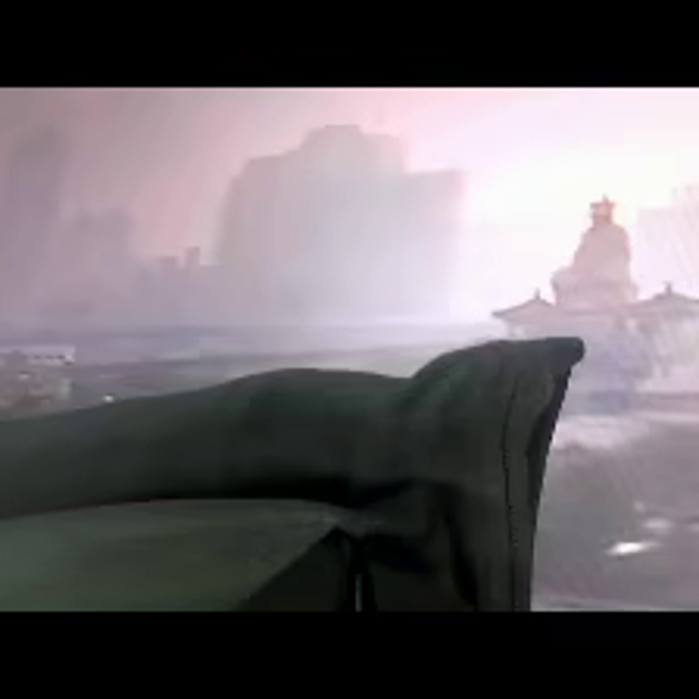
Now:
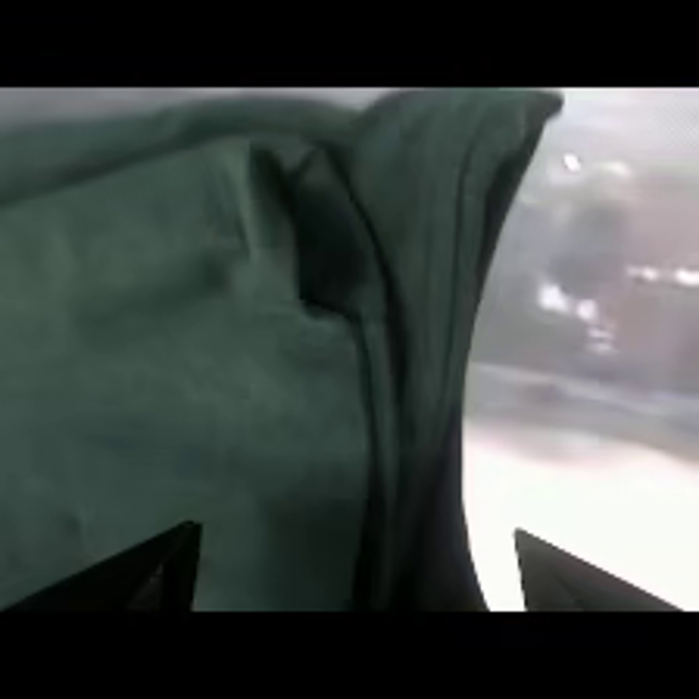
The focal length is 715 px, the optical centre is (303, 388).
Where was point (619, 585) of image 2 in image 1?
on the gripper
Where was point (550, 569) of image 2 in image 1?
on the gripper
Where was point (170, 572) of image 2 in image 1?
on the gripper
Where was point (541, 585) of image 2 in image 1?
on the gripper
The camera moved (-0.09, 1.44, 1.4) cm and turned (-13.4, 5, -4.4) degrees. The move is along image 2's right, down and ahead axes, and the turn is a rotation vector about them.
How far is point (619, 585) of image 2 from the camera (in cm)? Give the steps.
In image 1: it moves with the camera, so can't triangulate
Depth by eye ≈ 12.4 cm
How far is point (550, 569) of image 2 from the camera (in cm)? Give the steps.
In image 1: it moves with the camera, so can't triangulate
Depth by eye ≈ 13.6 cm
